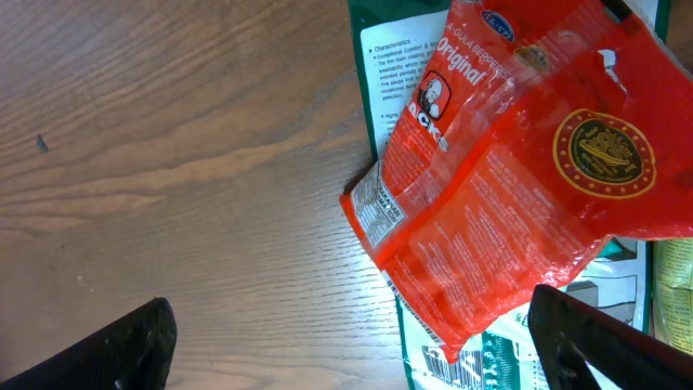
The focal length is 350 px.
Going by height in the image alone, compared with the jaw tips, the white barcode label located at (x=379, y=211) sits higher.
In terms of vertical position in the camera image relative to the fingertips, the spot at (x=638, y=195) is further up.
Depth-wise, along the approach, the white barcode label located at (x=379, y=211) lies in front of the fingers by 7cm.
